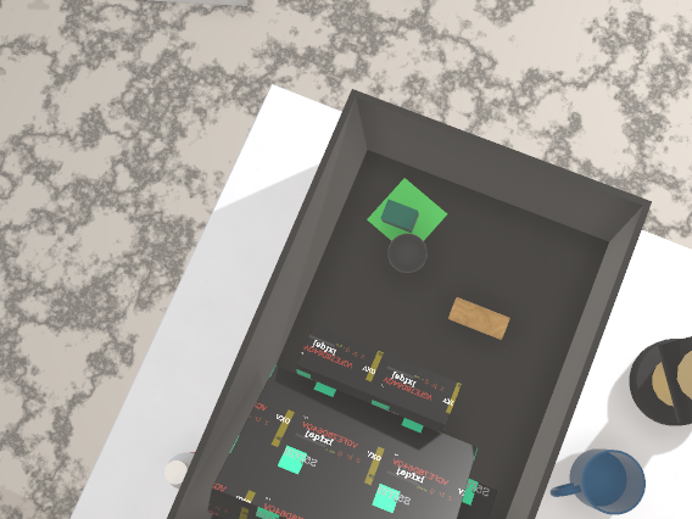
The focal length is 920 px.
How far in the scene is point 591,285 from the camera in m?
1.306

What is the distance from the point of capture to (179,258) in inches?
87.39

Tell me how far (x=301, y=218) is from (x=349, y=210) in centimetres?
23.0

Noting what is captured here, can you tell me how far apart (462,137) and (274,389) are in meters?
0.396

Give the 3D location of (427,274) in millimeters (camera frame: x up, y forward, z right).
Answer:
(-22, 1331, 118)

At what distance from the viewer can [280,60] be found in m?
2.292

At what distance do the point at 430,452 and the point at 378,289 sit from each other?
28.1 centimetres

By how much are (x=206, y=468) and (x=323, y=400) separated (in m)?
0.167

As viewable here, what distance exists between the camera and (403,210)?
1.313 m

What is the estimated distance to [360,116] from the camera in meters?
1.233

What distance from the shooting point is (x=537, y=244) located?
1324mm

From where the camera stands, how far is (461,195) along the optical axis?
1.349 meters

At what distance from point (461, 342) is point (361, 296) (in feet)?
0.524

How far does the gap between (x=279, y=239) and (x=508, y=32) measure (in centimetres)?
115.0

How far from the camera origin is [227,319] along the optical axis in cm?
134.9

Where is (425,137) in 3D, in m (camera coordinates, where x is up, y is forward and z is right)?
(0.161, 1.201, 0.105)

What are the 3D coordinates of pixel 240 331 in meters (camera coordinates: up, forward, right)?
(-0.106, 1.343, -0.153)

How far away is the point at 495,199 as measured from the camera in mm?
1343
